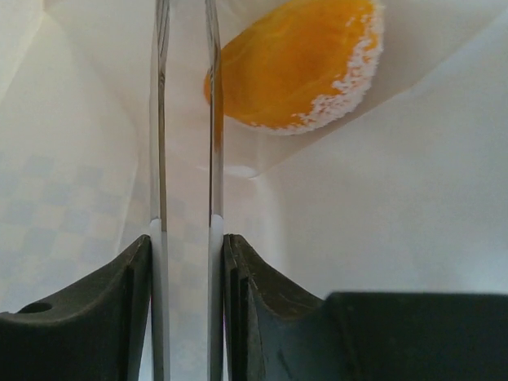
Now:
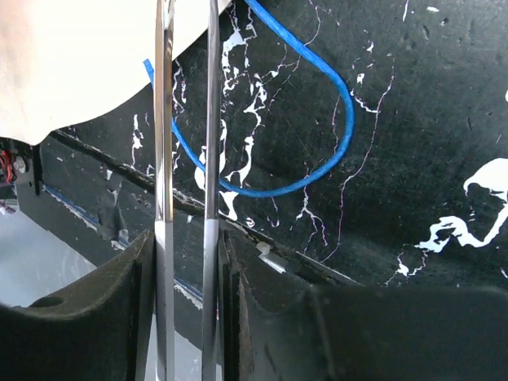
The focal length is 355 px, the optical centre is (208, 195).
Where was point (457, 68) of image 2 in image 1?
out of view
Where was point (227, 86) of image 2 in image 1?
out of view
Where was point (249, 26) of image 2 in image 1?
out of view
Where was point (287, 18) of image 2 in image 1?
out of view
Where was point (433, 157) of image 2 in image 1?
out of view
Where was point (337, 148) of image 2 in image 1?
out of view
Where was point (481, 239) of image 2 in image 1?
out of view
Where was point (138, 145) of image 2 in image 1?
out of view
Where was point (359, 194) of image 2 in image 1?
out of view
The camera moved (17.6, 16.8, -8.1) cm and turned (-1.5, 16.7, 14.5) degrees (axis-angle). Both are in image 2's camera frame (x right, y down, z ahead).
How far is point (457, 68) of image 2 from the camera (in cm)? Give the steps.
Same point in image 1: out of view, so can't triangulate
Depth by eye ~ 14.0 cm
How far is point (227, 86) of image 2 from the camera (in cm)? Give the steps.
Same point in image 1: out of view, so can't triangulate
Depth by eye ~ 20.8 cm
